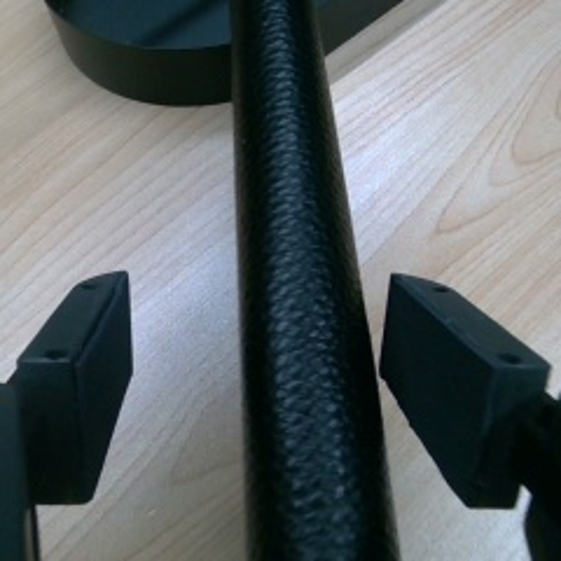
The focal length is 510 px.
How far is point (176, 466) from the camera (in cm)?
16.0
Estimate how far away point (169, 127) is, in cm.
22.3
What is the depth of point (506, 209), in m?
0.19
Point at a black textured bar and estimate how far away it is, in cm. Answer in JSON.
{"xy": [314, 456], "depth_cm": 7.8}
